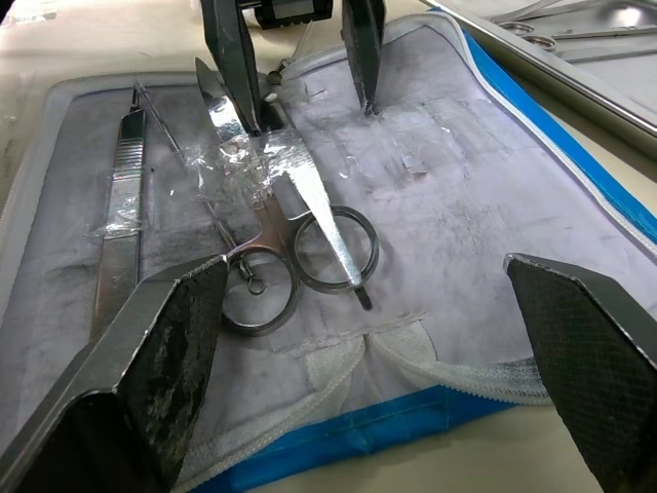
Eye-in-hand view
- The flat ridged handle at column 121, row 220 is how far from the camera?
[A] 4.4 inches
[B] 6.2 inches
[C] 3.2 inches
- A
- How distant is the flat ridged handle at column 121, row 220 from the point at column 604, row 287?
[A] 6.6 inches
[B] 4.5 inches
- B
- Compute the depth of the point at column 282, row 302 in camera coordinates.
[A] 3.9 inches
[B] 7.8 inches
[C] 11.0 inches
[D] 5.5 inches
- A
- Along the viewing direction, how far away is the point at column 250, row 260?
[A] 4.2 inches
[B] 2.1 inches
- A
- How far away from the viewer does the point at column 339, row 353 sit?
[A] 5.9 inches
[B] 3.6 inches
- B
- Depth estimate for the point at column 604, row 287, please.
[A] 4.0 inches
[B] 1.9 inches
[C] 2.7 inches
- C
